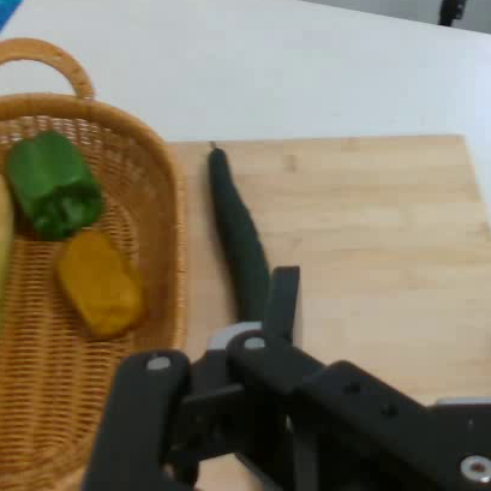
To find the green pepper at (57, 190) in a copy of this photo rotated 180 degrees, should you look on the right or left? Format: JSON
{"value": "right"}
Measuring sideways from the green pepper at (57, 190), which edge of the frame, right or left, could a ruler reach only in the longest distance? Format: JSON
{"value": "right"}
